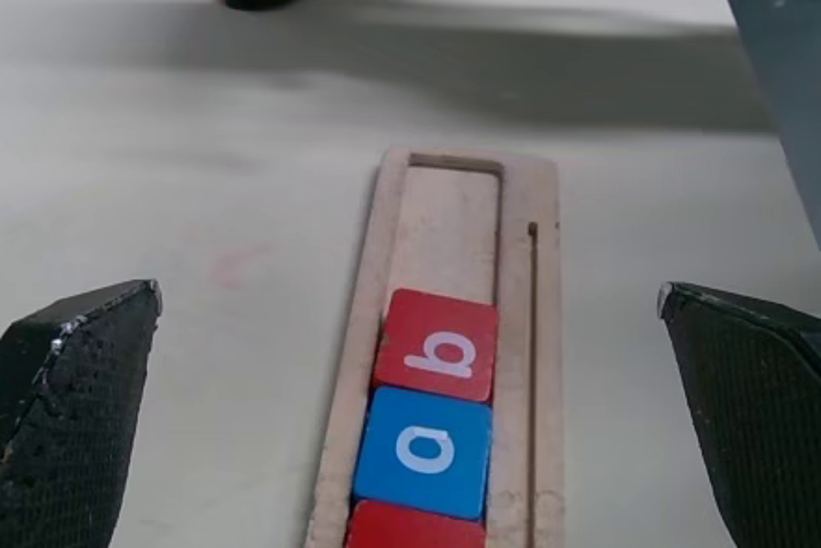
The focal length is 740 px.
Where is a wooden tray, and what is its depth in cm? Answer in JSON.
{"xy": [462, 222], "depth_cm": 24.2}
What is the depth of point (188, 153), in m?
0.264
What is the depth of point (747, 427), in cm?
8.2
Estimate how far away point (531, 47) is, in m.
0.307
